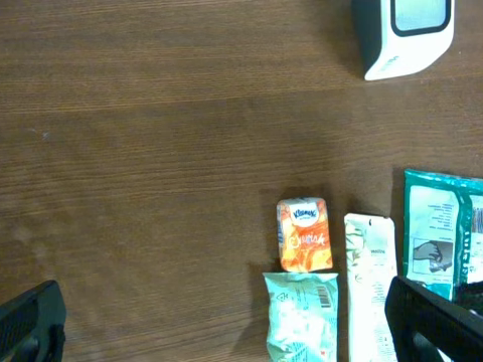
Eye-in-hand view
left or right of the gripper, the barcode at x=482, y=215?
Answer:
Right!
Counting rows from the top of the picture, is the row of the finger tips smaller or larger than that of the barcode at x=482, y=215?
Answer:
The row number is larger for the finger tips.
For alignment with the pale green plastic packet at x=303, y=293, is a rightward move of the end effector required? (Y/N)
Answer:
Y.
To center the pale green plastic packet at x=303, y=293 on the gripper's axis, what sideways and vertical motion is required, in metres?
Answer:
It's 0.080 metres to the right and 0.185 metres down.
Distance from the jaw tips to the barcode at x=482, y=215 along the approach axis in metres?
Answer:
Roughly 0.265 metres ahead of the tips.
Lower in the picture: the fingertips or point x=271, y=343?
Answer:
Point x=271, y=343 is lower in the picture.
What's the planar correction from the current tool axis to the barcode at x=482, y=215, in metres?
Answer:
To line the gripper up with the barcode at x=482, y=215 in its own frame, it should move 0.310 metres to the right and 0.138 metres down.
